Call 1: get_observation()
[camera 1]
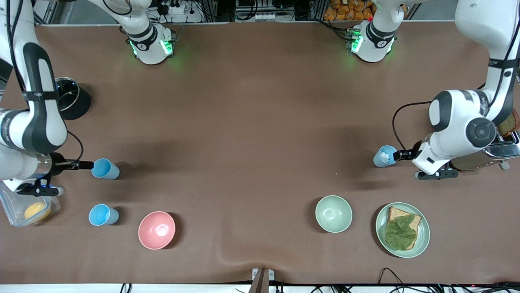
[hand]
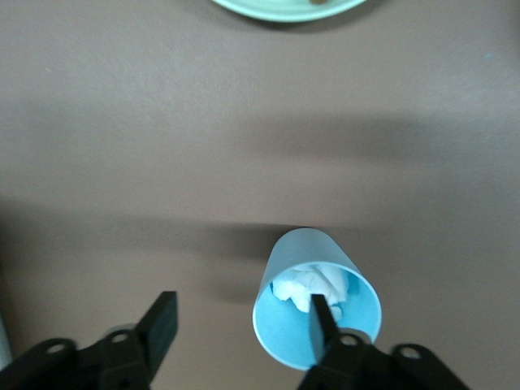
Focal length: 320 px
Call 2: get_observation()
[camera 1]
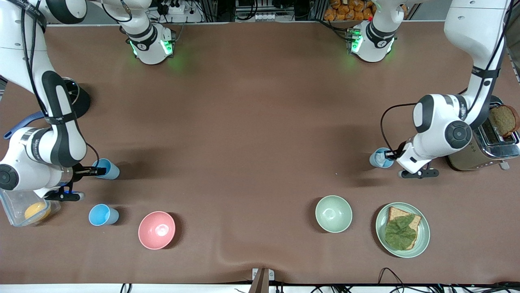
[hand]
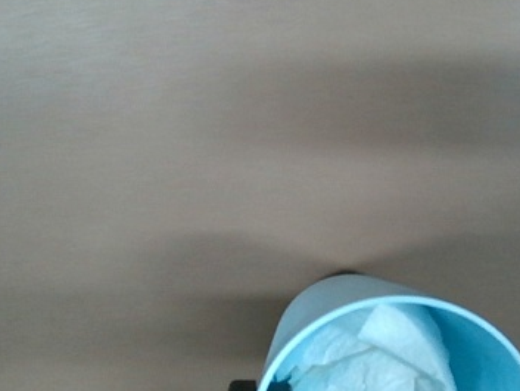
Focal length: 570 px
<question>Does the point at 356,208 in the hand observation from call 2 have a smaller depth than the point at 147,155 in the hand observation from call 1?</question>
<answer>yes</answer>
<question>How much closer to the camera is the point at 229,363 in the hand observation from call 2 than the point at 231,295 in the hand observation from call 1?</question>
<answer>0.053 m</answer>
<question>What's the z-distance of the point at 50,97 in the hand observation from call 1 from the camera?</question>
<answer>0.238 m</answer>
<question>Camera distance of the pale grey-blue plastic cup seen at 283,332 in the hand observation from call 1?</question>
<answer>0.208 m</answer>
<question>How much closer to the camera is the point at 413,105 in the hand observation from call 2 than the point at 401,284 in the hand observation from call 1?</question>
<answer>0.072 m</answer>
